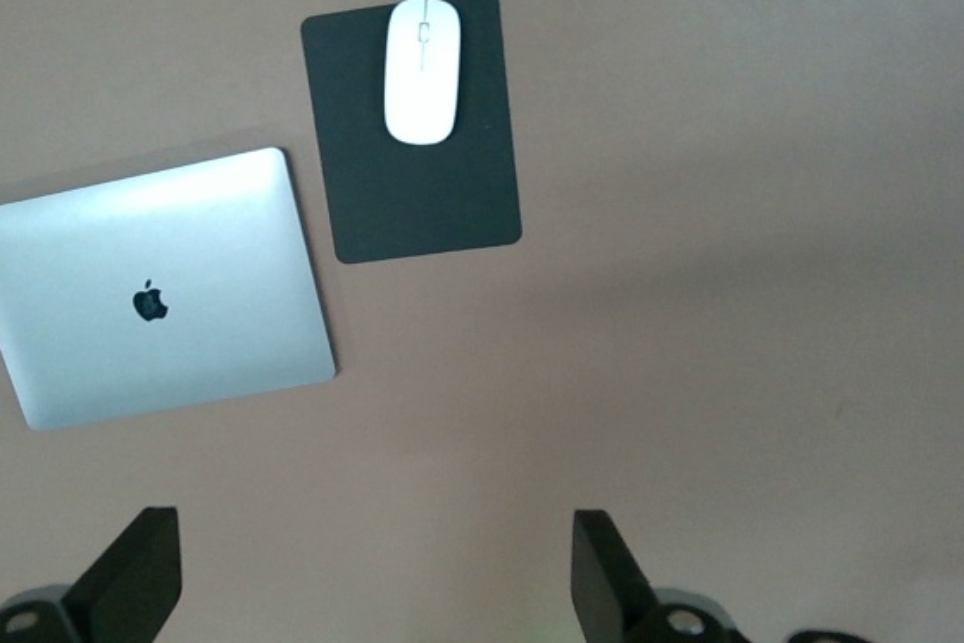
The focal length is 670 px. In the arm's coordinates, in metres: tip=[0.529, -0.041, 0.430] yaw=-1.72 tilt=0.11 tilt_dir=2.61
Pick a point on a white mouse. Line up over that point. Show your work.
White mouse: pixel (423, 68)
Where the gripper would land: (426, 267)
Error right in the image ≈ 0.001 m
Error up in the image ≈ 0.165 m
Image right, in the arm's axes = (cos(yaw), sin(yaw)) = (cos(-1.72), sin(-1.72)) = (-0.149, -0.989)
Image up, in the arm's axes = (-sin(yaw), cos(yaw)) = (0.989, -0.149)
Move = error right * image right + error up * image up = 0.001 * (-0.149, -0.989) + 0.165 * (0.989, -0.149) = (0.163, -0.026) m
Target = tip + move = (0.529, -0.041) + (0.163, -0.026) = (0.692, -0.067) m
Distance to move = sqrt(0.163^2 + (-0.026)^2) = 0.165 m
Lined up before moving (within 0.02 m)? 0.165 >= 0.02, so no
